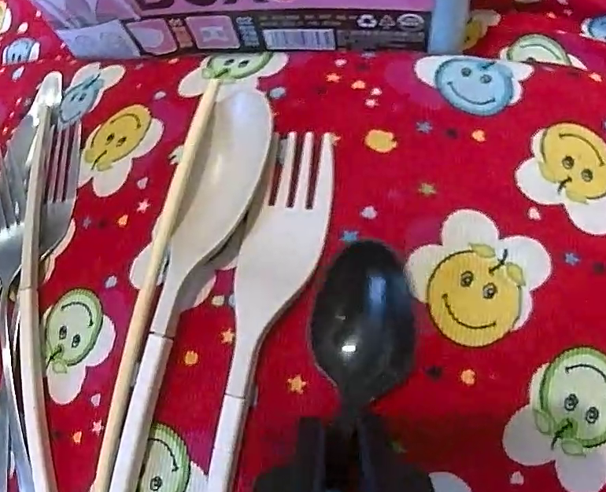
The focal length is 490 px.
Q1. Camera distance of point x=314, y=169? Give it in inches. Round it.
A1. Depth: 6 in.

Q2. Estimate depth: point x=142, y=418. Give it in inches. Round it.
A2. Point x=142, y=418 sits about 5 in away.

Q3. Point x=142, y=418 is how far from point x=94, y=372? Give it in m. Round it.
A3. About 0.03 m apart.

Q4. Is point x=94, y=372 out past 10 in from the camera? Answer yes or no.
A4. No

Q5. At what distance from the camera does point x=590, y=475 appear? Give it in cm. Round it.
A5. 10 cm from the camera.

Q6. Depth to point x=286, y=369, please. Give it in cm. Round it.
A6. Roughly 13 cm.

